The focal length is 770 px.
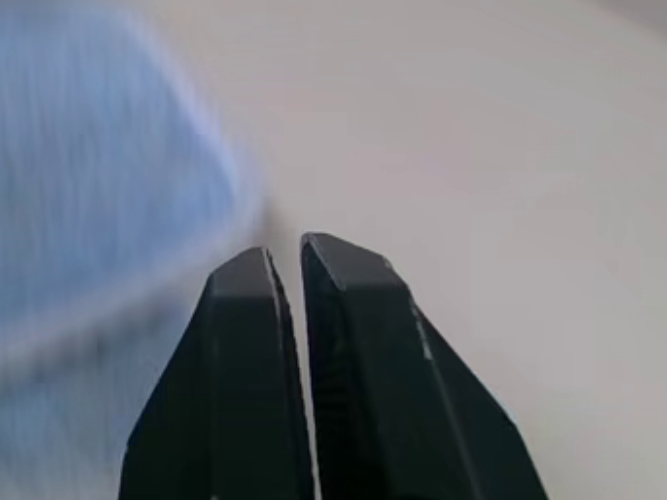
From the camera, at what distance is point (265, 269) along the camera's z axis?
0.088m

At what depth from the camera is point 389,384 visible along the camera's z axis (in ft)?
0.224

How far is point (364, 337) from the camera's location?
72 millimetres

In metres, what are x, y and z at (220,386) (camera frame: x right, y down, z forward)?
(-0.010, 0.012, 0.066)

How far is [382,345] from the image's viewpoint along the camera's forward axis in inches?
2.83

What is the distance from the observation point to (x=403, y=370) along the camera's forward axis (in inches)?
2.75

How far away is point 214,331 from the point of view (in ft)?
0.239

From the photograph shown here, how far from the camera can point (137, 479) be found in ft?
0.203

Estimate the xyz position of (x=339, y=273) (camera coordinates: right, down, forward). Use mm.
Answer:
(0, 2, 80)

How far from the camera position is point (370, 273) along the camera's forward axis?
82 millimetres

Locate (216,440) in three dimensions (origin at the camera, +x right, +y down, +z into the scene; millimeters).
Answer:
(-10, 15, 62)

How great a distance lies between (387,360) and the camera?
7.0cm
